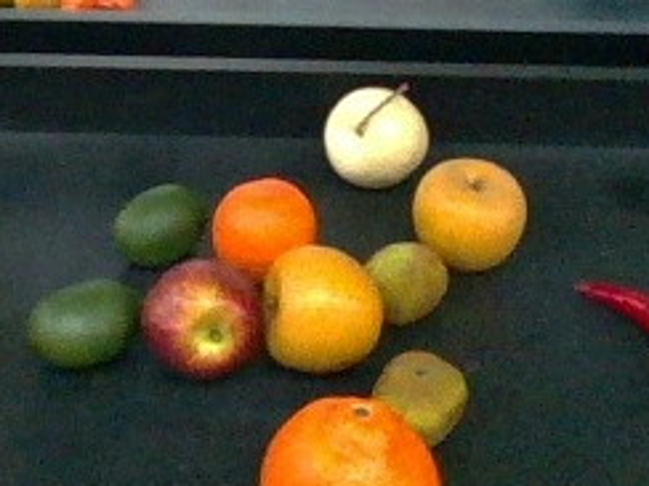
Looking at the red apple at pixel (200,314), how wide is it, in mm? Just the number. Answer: 78
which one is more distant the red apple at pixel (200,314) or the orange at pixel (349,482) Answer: red apple
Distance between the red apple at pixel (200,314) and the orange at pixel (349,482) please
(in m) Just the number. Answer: 0.170
